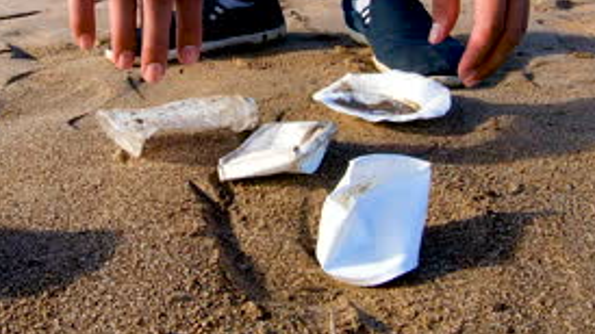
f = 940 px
length (the white trash piece near hand at (179, 120)) (millimetres)	139
farther item, the dark sneaker at (231, 22) vs the white trash piece near hand at (179, 120)	dark sneaker
